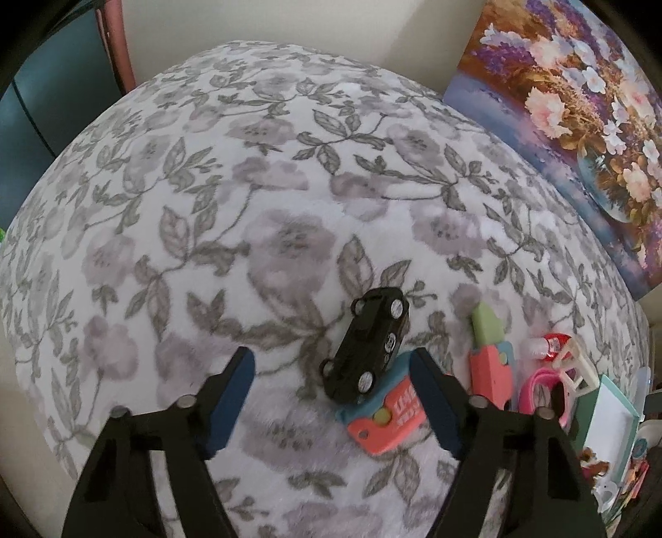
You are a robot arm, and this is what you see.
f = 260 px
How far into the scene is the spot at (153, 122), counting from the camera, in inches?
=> 8.8 in
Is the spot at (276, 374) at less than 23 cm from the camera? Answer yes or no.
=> yes
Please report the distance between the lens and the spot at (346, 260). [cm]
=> 18.0 cm
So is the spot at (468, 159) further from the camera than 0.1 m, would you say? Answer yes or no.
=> yes
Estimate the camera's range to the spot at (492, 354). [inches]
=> 5.8 in
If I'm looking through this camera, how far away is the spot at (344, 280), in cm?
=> 17.5 cm
